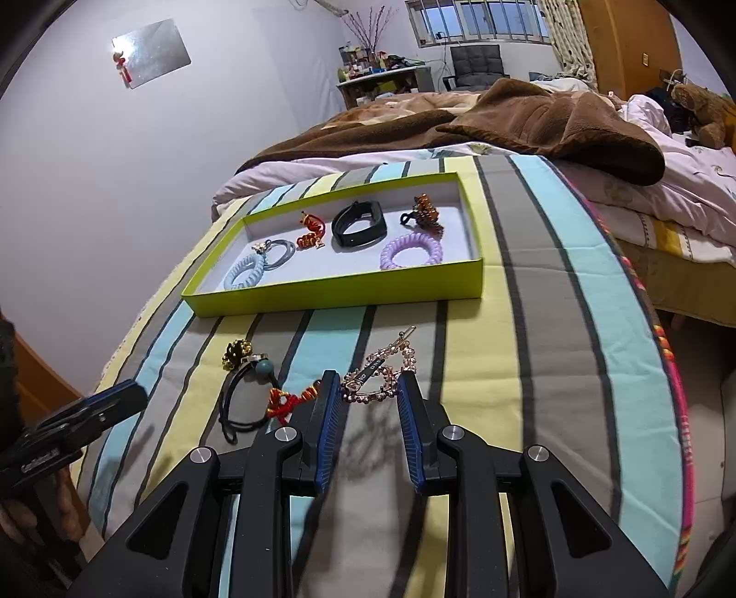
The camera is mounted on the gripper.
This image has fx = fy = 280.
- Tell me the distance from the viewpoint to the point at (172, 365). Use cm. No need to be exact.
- Roughly 23cm.
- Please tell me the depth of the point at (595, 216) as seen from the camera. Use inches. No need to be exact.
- Roughly 8in.
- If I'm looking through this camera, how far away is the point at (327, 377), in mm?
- Roughly 112mm.
